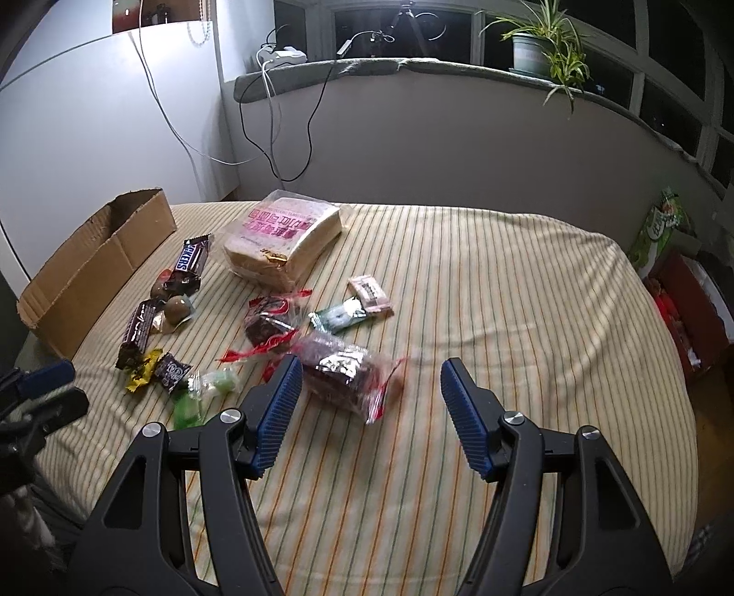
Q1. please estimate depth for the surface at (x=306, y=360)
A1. 14.6 centimetres

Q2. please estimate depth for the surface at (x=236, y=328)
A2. 20.8 centimetres

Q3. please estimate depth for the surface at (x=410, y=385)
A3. 17.0 centimetres

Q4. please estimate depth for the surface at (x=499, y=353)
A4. 18.1 centimetres

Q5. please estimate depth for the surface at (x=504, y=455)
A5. 6.2 centimetres

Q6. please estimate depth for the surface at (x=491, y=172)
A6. 55.9 centimetres

